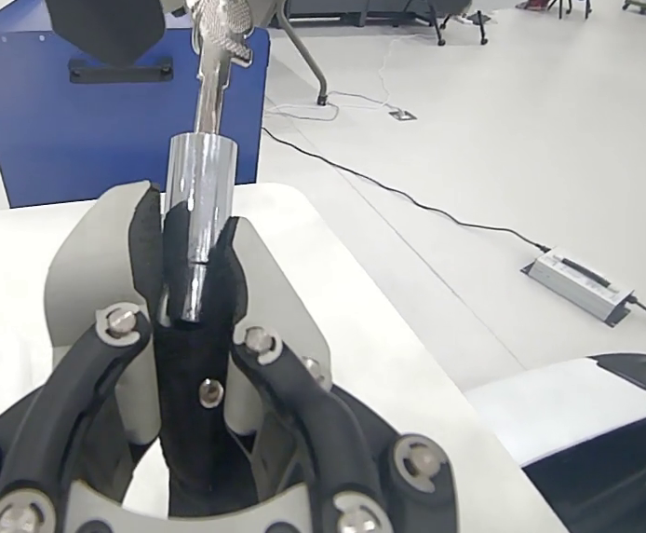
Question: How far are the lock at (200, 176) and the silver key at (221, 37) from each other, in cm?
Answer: Close to 4.5cm.

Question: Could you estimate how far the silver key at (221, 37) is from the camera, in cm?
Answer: Approximately 12.5cm.

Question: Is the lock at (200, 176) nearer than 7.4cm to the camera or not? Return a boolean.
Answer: False

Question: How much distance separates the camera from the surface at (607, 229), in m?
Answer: I'd estimate 2.059m.

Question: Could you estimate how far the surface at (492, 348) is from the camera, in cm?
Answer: Close to 140.9cm.

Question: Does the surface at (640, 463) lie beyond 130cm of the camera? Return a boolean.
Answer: False

